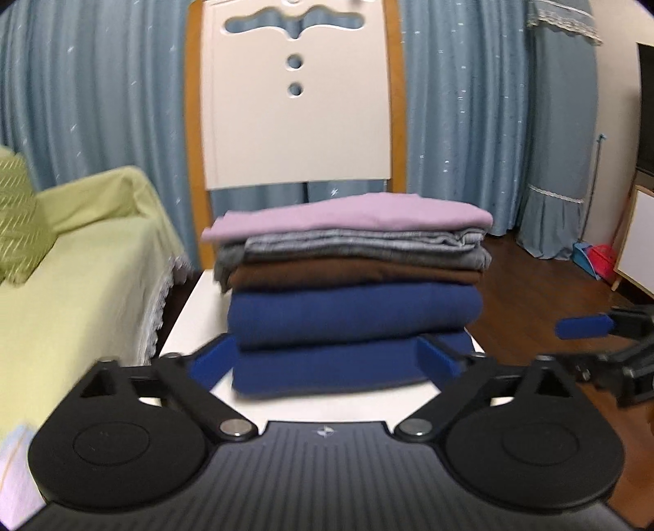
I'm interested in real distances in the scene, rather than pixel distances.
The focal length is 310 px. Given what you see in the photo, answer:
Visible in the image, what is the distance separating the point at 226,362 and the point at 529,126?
188.7cm

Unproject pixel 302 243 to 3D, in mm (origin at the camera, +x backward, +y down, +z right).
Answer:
(-238, -19, -20)

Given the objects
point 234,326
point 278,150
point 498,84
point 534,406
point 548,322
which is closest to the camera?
point 534,406

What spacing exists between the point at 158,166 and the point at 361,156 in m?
0.857

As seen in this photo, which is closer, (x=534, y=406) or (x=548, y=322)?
(x=534, y=406)

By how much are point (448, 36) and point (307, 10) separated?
105.9 centimetres

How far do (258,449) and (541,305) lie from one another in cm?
134.0

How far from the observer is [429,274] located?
259 millimetres

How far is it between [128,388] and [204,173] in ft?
1.271

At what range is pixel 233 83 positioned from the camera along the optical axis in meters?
0.353

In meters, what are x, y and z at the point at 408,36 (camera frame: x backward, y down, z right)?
(-0.965, -0.964, 0.334)

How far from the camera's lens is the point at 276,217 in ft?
0.867

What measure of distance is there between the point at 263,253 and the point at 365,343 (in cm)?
11.8

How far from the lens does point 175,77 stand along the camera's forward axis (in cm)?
83.8

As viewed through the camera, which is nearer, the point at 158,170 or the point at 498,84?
the point at 158,170

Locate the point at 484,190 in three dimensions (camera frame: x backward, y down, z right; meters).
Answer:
(-1.405, -0.405, 0.816)

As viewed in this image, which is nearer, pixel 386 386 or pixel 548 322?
pixel 386 386

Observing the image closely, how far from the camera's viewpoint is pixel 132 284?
57.8cm

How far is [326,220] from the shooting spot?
25.1 centimetres

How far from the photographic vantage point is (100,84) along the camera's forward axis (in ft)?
2.476

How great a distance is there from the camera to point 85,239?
0.636 m

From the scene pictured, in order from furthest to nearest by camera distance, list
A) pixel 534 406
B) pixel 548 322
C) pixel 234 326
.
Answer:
pixel 548 322 > pixel 234 326 > pixel 534 406

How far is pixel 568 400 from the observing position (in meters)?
0.056
